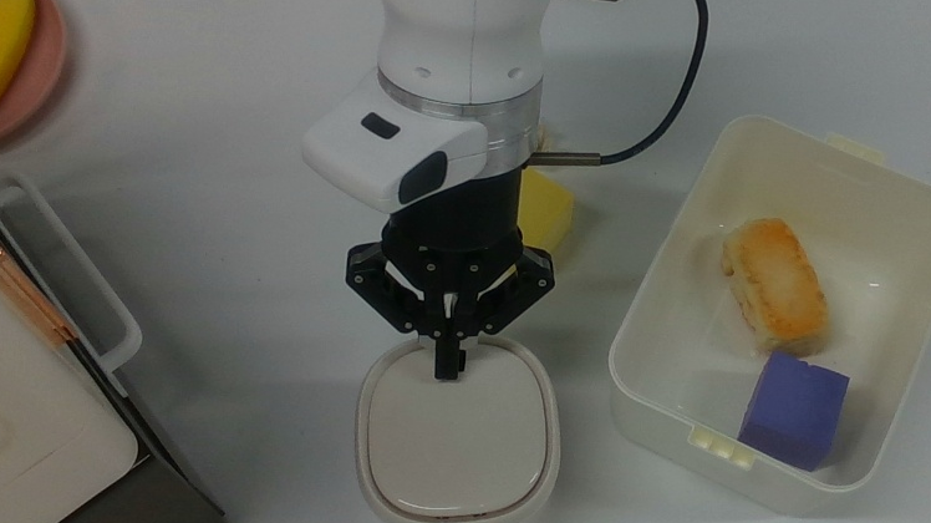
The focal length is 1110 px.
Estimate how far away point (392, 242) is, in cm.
64.6
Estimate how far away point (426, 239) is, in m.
0.617
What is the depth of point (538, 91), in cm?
57.9
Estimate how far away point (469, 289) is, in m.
0.665
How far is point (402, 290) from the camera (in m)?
0.694
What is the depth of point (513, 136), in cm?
57.7
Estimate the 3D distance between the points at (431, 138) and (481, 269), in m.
0.124
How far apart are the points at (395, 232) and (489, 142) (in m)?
0.104
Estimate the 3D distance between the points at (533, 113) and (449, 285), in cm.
13.7
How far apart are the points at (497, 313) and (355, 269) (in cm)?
9.1
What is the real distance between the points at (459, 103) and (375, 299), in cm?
16.9
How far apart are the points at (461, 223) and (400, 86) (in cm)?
8.8
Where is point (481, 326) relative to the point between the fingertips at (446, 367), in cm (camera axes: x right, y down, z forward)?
2.5, -2.9, -3.1
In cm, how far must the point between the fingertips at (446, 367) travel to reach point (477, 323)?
5.1
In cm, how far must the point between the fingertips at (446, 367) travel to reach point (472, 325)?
5.3
